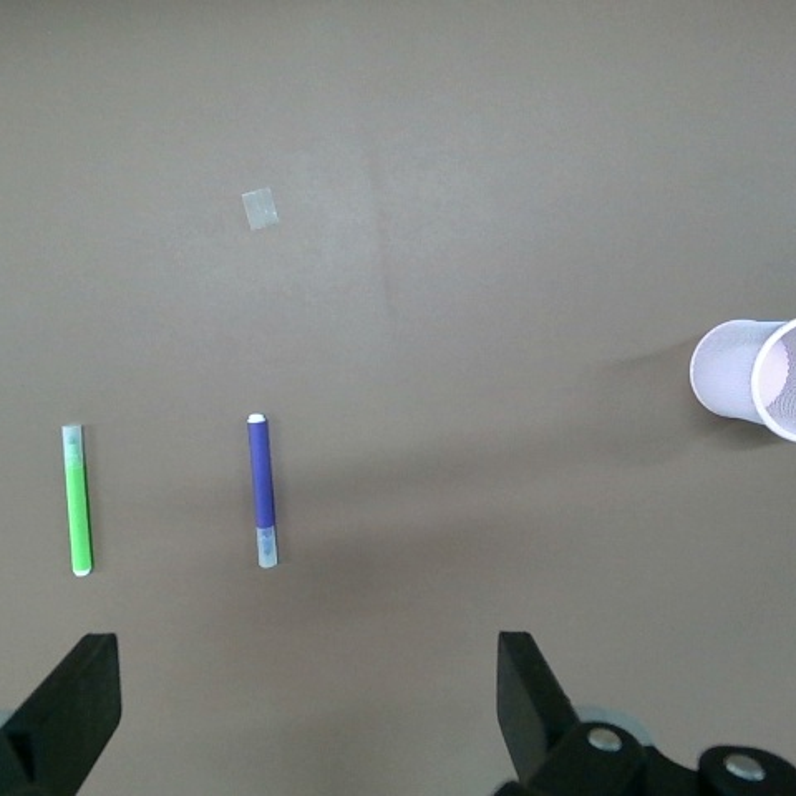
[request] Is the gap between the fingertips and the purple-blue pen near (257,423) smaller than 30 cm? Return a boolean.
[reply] False
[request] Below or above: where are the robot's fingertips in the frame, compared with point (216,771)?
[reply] Above
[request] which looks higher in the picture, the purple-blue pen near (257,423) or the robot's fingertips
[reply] The purple-blue pen near (257,423)
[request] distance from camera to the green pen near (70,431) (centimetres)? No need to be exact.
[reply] 55 cm
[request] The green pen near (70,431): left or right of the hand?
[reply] Left
